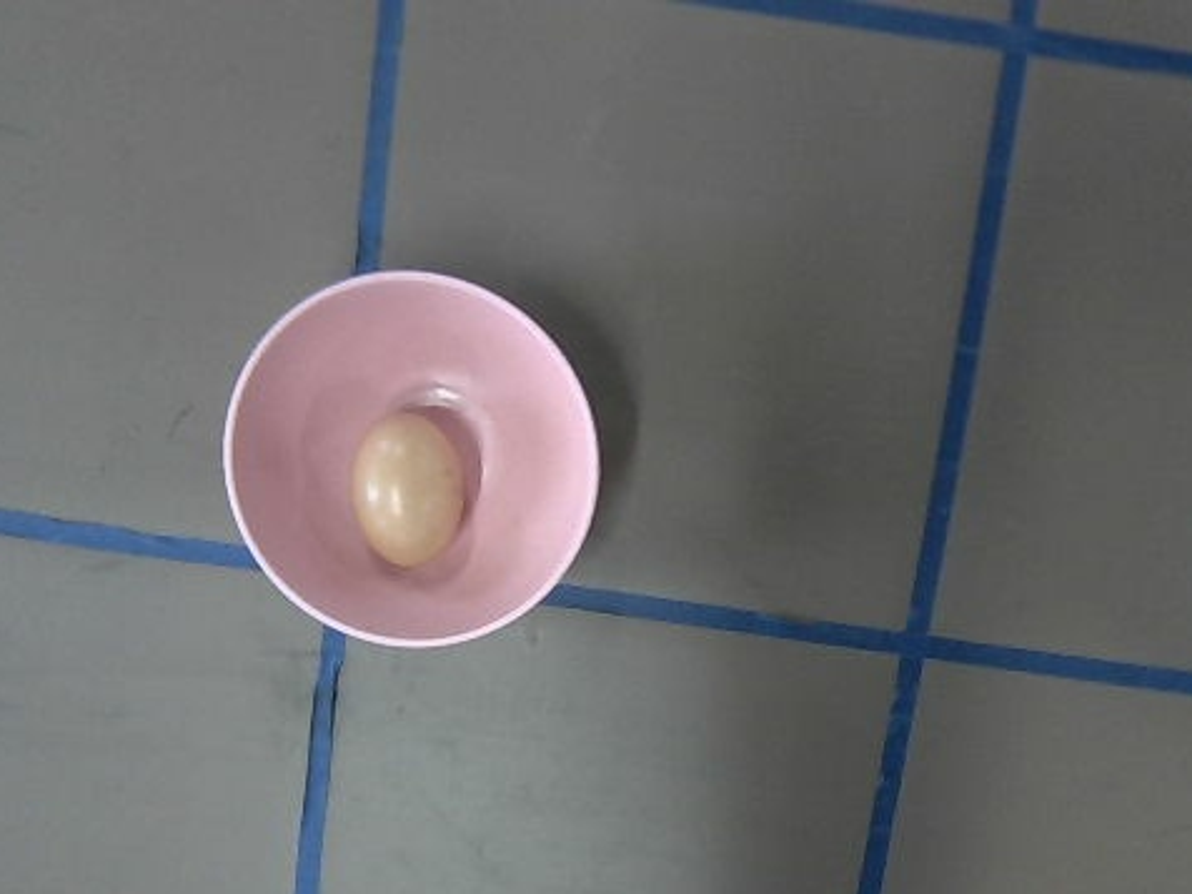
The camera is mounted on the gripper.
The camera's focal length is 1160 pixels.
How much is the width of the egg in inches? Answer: 1.7 inches
